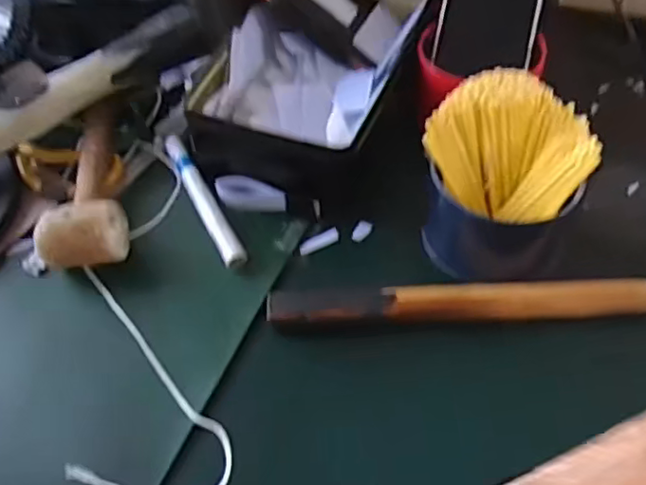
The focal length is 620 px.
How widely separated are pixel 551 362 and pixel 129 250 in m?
0.327

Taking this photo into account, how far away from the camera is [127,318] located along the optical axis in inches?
17.25

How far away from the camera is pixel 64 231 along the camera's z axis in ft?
1.430

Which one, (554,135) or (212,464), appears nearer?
(212,464)

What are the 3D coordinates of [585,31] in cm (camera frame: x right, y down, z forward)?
(26.3, -21.0, 62.8)

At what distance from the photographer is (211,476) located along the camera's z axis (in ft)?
1.192

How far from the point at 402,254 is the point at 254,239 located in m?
0.112

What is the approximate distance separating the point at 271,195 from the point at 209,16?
227 mm

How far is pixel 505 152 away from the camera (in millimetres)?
414

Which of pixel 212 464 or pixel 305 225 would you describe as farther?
pixel 305 225

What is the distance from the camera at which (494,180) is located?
42.0 cm

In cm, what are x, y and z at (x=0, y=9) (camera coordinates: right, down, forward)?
(-31.2, -22.5, 61.8)

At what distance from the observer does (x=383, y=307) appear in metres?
0.410

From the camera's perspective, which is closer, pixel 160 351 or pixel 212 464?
pixel 212 464

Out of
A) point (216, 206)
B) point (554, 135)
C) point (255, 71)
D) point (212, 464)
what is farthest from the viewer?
point (255, 71)

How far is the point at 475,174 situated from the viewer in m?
0.418

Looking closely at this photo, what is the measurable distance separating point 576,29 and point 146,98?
0.426 metres

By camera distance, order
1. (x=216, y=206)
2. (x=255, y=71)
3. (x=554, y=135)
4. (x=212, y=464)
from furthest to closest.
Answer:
1. (x=255, y=71)
2. (x=216, y=206)
3. (x=554, y=135)
4. (x=212, y=464)

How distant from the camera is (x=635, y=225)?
0.472 meters

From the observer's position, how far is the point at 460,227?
1.370 ft

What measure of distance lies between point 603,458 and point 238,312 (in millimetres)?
265

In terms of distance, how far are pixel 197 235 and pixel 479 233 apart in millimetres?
210

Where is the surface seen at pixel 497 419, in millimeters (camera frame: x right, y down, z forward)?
(128, 130, 441)
